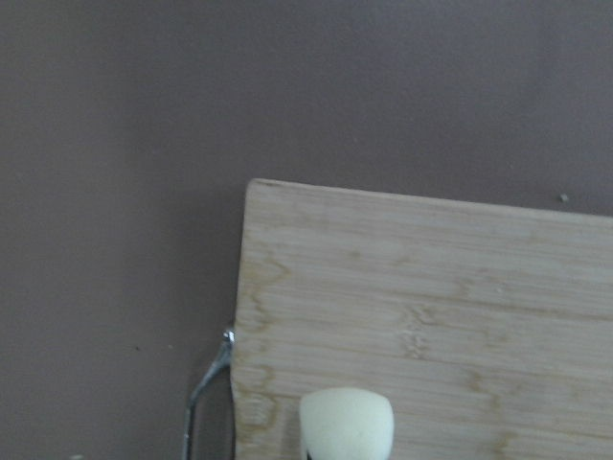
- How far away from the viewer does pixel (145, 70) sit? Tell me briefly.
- Pixel (145, 70) sits 0.192 m from the camera.
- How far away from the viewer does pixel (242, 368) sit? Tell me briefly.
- Pixel (242, 368) sits 0.178 m from the camera.
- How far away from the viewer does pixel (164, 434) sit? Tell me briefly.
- Pixel (164, 434) sits 0.203 m from the camera.
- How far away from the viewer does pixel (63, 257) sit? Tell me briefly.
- Pixel (63, 257) sits 0.199 m from the camera.
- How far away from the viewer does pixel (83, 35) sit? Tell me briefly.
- Pixel (83, 35) sits 0.191 m from the camera.
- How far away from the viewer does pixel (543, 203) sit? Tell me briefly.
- Pixel (543, 203) sits 0.188 m from the camera.
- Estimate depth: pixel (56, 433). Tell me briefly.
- In camera coordinates, pixel (56, 433) has a depth of 0.205 m.
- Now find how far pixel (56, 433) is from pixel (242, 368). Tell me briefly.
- As the crow flies, pixel (242, 368) to pixel (56, 433) is 0.102 m.
